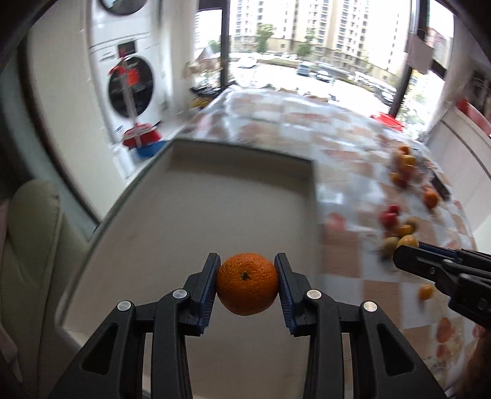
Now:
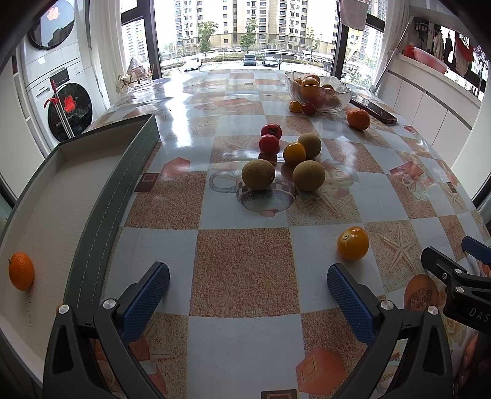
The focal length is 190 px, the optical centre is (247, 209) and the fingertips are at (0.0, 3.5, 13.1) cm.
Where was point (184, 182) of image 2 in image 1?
[345, 239]
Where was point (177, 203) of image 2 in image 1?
[345, 256]
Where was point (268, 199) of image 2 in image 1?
[390, 263]
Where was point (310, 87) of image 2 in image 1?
[410, 166]
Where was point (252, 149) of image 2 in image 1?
[378, 219]
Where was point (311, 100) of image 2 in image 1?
[405, 174]
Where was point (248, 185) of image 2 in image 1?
[385, 253]
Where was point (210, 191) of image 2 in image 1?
[363, 250]
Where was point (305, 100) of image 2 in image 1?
[401, 174]
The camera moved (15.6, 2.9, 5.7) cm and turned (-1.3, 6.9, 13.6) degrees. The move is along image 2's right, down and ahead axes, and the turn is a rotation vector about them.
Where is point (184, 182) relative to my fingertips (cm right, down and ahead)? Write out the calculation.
Match in image 1: (345, 239)
Lens distortion: too large to triangulate
Estimated depth ≈ 16.3 cm
Right of the camera ≈ -5.6 cm
Down from the camera ≈ -2.5 cm
From the fingertips = (right, down, depth) − fingertips = (-5.6, -2.5, 16.3) − (0.0, 3.5, 13.1) = (-5.6, -6.0, 3.2) cm
Between the fingers? no
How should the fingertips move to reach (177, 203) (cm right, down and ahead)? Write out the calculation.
Match in image 1: (345, 256)
Lens distortion: too large to triangulate
Estimated depth ≈ 14.9 cm
Right of the camera ≈ -5.8 cm
Down from the camera ≈ -0.5 cm
From the fingertips = (right, down, depth) − fingertips = (-5.8, -0.5, 14.9) − (0.0, 3.5, 13.1) = (-5.8, -4.0, 1.8) cm
Between the fingers? no
